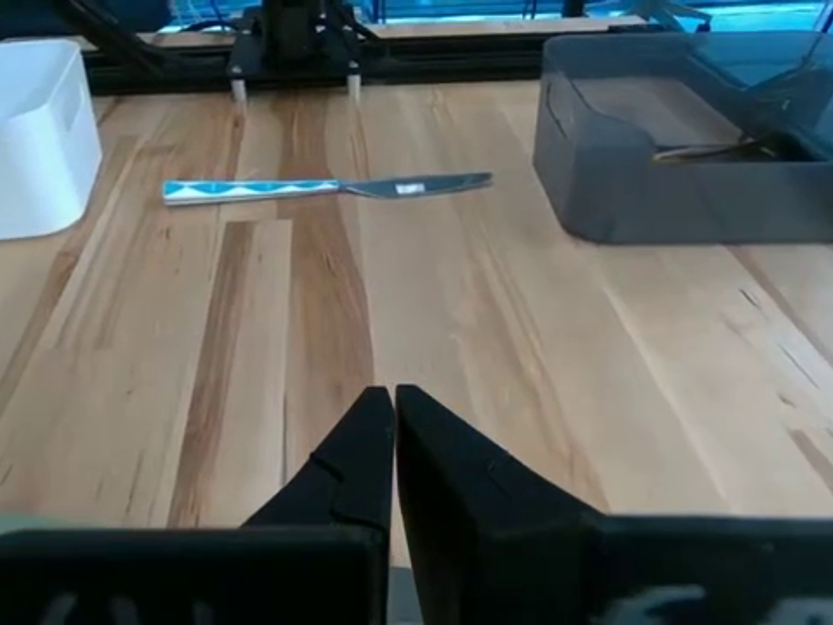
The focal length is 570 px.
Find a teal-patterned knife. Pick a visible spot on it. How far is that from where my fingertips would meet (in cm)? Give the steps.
Where the fingertips would meet: at (393, 409), depth ≈ 10.9 cm
Teal-patterned knife: at (183, 191), depth ≈ 39.3 cm
Forward = object depth - fingertip depth = 39.3 - 10.9 = 28.4 cm
Right of the fingertips ≈ -11.9 cm
Down from the fingertips ≈ -10.3 cm
Distance = √(forward² + right² + down²) = √(28.4² + (-11.9)² + (-10.3)²) = 32.5 cm
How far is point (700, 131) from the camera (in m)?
0.446
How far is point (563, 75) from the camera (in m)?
0.341
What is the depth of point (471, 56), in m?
0.547
